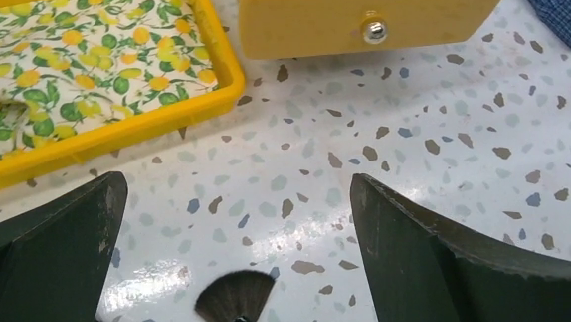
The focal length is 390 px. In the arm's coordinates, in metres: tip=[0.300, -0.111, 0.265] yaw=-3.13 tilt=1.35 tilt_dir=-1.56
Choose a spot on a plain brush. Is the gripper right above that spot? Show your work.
Plain brush: at (231, 304)
Going straight down, the gripper lands at: (253, 272)
Offset right in the image: about -0.019 m
Offset up in the image: about -0.029 m
Image right, in the arm's axes = (cos(yaw), sin(yaw)) = (cos(-3.13), sin(-3.13)) = (-1.000, -0.012)
Image up, in the arm's axes = (-sin(yaw), cos(yaw)) = (0.012, -1.000)
Move = offset right * image right + offset up * image up = -0.019 * (-1.000, -0.012) + (-0.029) * (0.012, -1.000) = (0.019, 0.029) m
Target = tip + move = (0.300, -0.111) + (0.019, 0.029) = (0.319, -0.082) m
Distance to move = sqrt(0.019^2 + 0.029^2) = 0.035 m
Lined up (within 0.02 m)? 0.035 >= 0.02, so no
